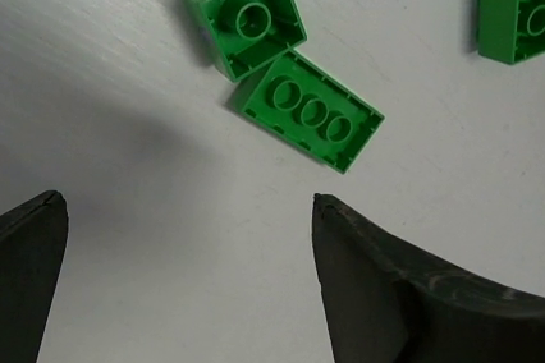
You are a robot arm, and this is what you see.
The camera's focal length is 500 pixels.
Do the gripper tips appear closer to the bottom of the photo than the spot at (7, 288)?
No.

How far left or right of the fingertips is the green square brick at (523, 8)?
It's 14.3 centimeters to the right.

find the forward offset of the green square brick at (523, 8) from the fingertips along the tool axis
10.3 centimeters in the pointing direction.

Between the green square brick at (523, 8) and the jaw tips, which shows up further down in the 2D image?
The jaw tips are further down in the 2D image.

